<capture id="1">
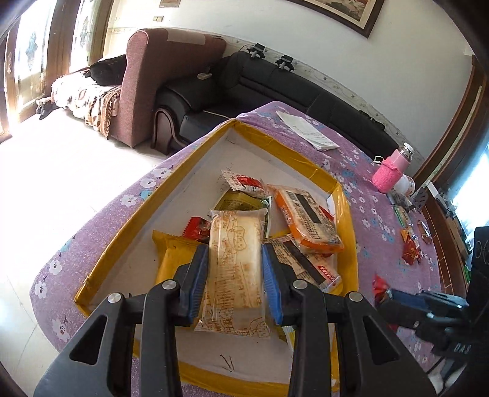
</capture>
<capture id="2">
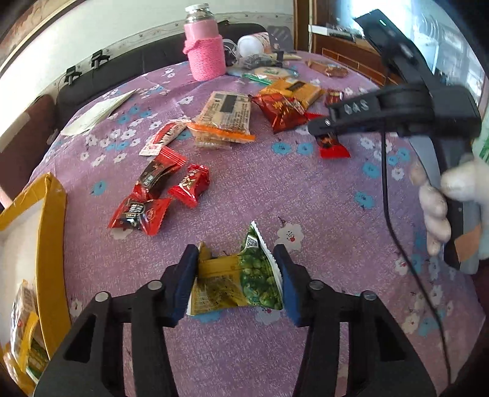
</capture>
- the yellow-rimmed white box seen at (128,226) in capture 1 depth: 12.5 cm
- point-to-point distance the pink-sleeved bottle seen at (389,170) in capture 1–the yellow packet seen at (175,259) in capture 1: 61.6 cm
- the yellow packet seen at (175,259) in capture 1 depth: 13.3 cm
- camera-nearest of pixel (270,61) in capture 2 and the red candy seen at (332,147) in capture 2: the red candy seen at (332,147) in capture 2
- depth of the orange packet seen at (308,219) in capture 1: 20.7 cm
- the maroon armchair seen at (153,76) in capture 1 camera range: 95.4 cm
